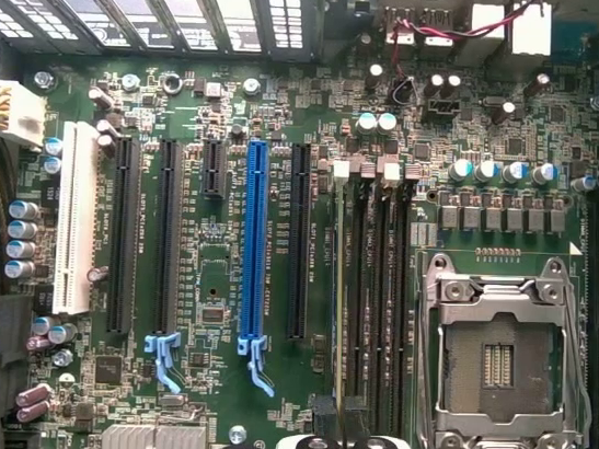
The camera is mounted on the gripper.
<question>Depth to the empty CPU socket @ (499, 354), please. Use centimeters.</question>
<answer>It's roughly 19.6 cm from the lens.</answer>
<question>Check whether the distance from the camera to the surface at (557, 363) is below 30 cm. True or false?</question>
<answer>true</answer>
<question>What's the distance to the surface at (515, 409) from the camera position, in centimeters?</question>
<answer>Roughly 19.3 cm from the viewpoint.</answer>
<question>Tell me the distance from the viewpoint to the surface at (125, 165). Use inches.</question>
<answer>7.9 in.</answer>
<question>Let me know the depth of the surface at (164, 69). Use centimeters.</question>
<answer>Around 21.6 cm.</answer>
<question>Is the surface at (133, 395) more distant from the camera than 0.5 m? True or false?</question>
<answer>false</answer>
